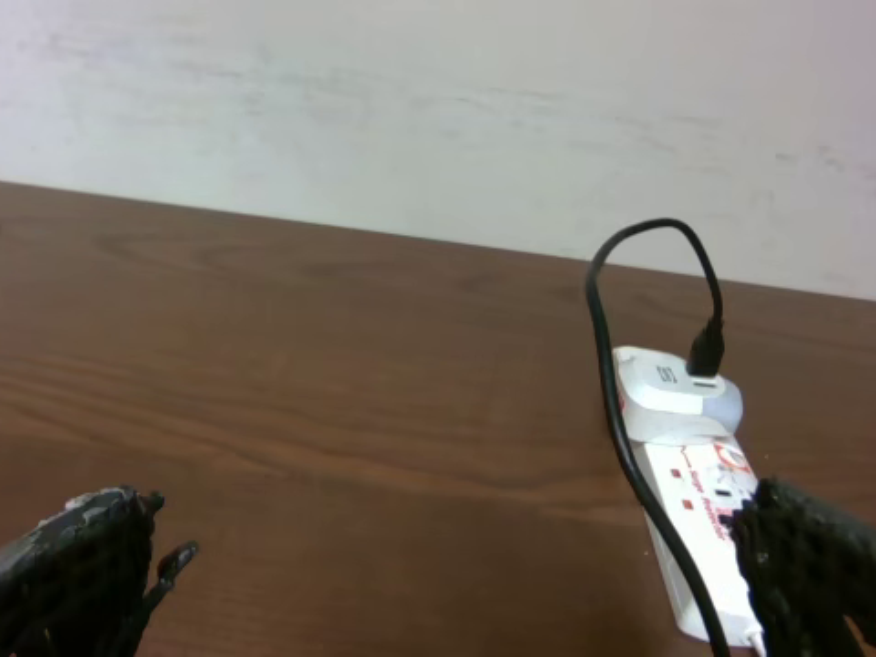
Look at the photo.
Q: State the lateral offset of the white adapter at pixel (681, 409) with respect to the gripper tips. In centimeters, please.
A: Right 13.8cm.
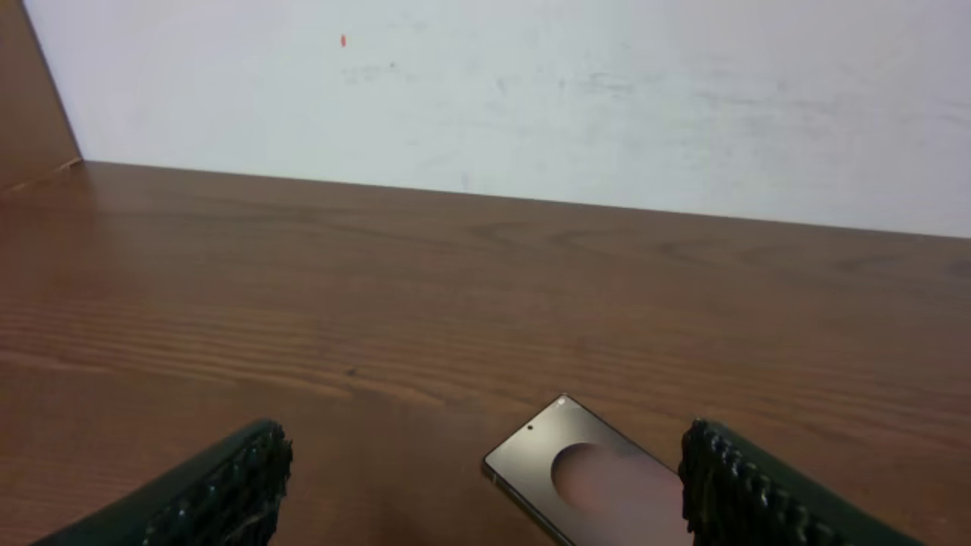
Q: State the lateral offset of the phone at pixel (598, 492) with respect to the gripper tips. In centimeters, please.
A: Right 5.9cm.
